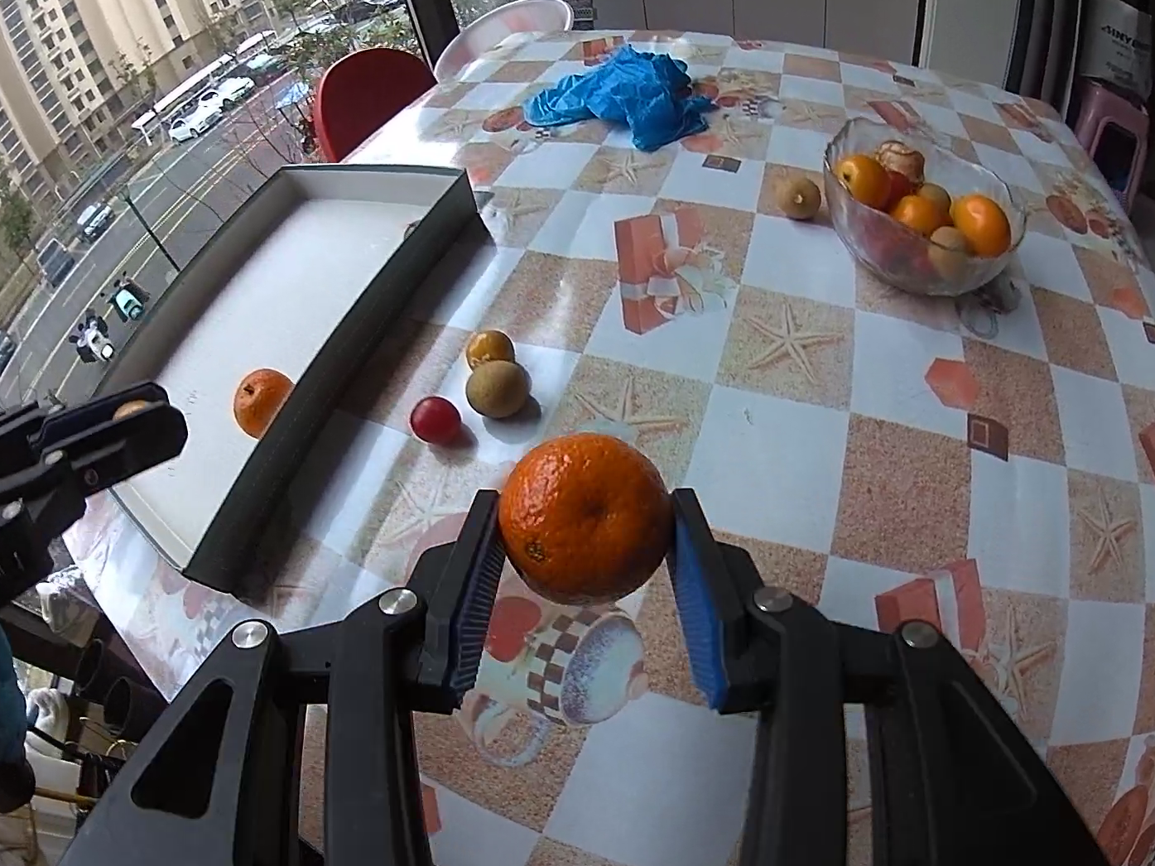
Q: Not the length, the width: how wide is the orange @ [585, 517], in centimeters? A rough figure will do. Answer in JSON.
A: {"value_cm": 4}
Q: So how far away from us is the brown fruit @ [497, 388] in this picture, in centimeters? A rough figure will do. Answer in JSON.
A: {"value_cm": 21}
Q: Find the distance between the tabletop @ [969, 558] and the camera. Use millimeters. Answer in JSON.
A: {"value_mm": 151}
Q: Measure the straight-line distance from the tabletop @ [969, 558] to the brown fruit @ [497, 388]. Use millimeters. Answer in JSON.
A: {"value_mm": 212}
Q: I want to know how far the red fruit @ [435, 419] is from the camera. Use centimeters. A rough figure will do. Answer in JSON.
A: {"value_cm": 21}
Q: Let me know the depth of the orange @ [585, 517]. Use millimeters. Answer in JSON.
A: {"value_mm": 97}
